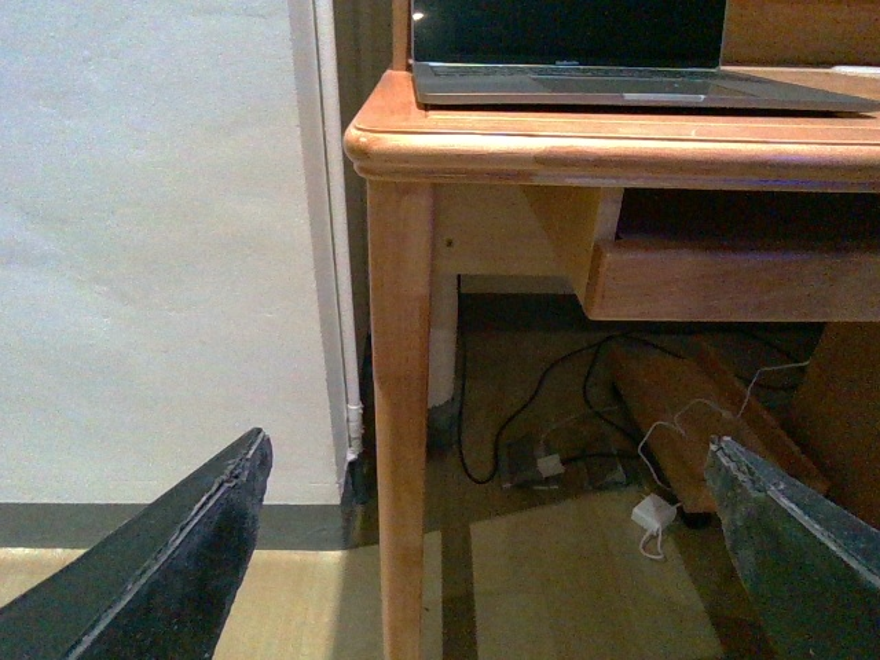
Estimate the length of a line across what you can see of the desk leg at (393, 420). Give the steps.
Actual size ≈ 3.7 cm
Endpoints: (376, 420), (426, 420)
Size in pixels = 426 - 376 = 50 px
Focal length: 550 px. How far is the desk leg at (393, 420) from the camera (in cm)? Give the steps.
Depth = focal length * actual size / size in pixels = 550 * 3.7 / 50 = 40.7 cm
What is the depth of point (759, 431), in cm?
109.1
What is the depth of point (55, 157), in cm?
57.6
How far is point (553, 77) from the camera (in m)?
0.416
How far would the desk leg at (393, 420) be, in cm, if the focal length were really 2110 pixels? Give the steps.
Depth = focal length * actual size / size in pixels = 2110 * 3.7 / 50 = 156.1 cm
